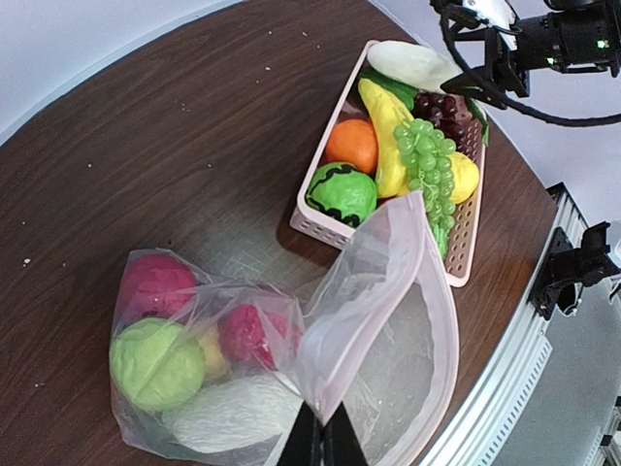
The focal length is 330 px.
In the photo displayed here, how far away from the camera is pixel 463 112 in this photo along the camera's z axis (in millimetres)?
406

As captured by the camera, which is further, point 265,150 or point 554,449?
point 554,449

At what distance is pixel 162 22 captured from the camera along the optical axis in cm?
40.0

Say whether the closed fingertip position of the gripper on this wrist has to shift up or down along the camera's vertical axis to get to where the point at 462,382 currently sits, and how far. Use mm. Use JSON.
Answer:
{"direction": "down", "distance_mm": 141}

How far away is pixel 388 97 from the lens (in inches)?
13.54

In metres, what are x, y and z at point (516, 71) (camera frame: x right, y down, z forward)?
(0.205, -0.177, 0.263)

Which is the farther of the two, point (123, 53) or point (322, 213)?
point (123, 53)

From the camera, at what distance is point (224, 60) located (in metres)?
0.411

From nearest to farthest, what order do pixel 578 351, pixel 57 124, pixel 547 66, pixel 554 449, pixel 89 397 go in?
pixel 547 66, pixel 89 397, pixel 57 124, pixel 554 449, pixel 578 351

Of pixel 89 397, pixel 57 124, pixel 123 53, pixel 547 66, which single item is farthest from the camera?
pixel 123 53

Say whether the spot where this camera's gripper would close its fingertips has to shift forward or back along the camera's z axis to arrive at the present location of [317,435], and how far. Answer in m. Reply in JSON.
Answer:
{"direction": "back", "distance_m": 0.019}

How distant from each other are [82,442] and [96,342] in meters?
0.120

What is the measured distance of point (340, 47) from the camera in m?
0.482

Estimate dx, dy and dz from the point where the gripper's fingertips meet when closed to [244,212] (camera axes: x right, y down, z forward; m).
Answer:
(-0.087, -0.088, 0.275)

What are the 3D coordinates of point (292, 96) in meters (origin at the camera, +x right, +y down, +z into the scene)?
(-0.037, -0.206, 0.427)

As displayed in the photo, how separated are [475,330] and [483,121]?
300 millimetres

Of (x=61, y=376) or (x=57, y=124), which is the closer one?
(x=61, y=376)

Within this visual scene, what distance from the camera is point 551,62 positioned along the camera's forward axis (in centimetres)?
23.1

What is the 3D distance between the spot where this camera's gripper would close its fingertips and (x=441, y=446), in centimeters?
39.2

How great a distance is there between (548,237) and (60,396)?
805 mm

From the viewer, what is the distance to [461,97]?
407 millimetres

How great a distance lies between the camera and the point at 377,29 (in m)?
0.527

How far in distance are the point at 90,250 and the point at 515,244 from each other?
0.623m

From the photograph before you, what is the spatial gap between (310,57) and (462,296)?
1.403 feet

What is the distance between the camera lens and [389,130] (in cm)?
33.2

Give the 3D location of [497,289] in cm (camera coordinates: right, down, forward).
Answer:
(27.9, 7.3, 45.6)

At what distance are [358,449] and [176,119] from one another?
1.355 ft
